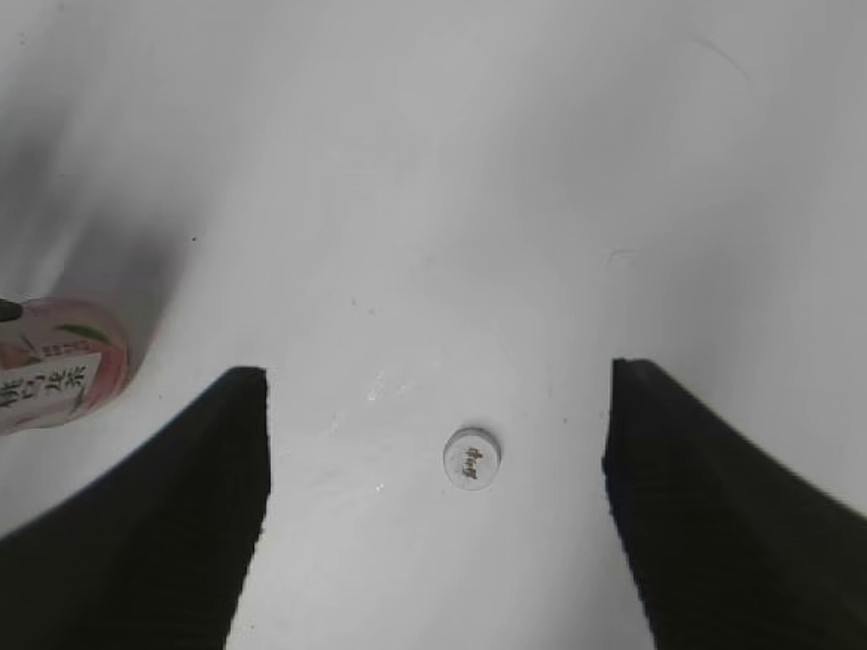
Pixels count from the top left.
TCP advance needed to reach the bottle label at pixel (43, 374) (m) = 0.18
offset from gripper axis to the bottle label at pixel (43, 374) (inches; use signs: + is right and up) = (-7, -4)
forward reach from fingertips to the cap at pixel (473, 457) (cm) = 21
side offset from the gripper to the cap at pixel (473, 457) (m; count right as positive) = +0.02
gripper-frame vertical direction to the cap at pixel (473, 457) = down
